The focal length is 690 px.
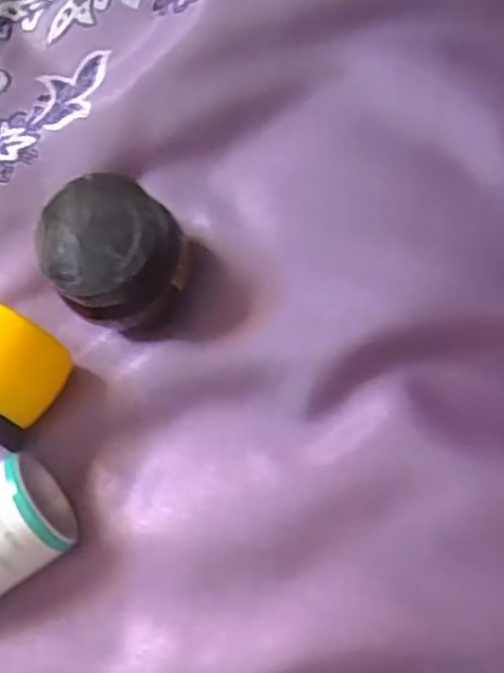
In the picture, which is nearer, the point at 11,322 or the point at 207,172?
the point at 11,322

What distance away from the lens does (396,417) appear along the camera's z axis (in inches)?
10.18

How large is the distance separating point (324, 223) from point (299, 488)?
0.109m

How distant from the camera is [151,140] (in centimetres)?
29.7

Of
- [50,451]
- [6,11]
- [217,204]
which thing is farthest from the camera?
[6,11]

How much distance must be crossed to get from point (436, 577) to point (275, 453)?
68 millimetres

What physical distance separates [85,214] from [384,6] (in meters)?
0.170

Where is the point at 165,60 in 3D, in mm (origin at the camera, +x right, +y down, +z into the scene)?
(-39, -123, 303)

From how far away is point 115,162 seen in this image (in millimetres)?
295

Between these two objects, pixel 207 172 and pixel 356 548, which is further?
pixel 207 172

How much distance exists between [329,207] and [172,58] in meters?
0.098

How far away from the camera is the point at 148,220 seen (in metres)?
0.248

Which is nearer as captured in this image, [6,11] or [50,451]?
[50,451]

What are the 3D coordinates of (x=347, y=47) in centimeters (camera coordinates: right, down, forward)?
(4.3, -12.9, 30.4)

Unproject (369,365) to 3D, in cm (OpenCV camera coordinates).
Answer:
(4.4, 1.1, 26.5)

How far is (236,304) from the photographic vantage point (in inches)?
10.89

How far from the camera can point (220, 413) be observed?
26.3 centimetres

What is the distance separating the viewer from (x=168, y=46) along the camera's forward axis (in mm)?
306

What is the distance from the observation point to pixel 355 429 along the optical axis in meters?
0.259

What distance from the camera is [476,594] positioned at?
24.0cm

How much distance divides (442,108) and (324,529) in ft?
0.600

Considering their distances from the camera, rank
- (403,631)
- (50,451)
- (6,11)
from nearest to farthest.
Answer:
1. (403,631)
2. (50,451)
3. (6,11)

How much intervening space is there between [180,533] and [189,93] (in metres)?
0.185
